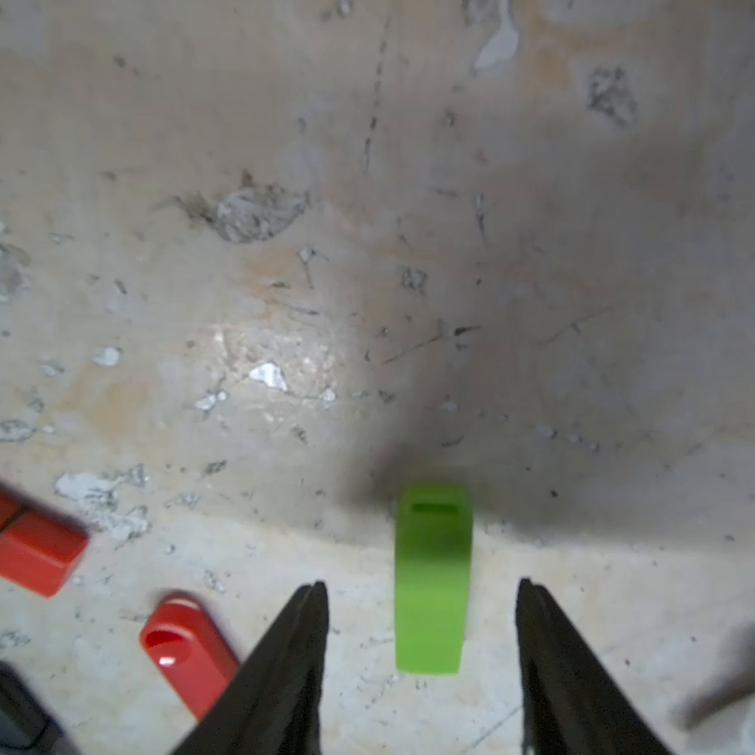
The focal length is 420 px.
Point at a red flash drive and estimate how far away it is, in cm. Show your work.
Position in the image: (190, 654)
Edges: (163, 674), (218, 632)
Apparent span = √((218 − 163)² + (674 − 632)²) = 69 px
Real span ≈ 2.0 cm
Distance = focal length × real span ÷ apparent span = 420 × 2.0 ÷ 69 = 12.2 cm
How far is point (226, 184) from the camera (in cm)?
7.8
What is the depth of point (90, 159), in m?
0.077
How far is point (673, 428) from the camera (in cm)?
9.6
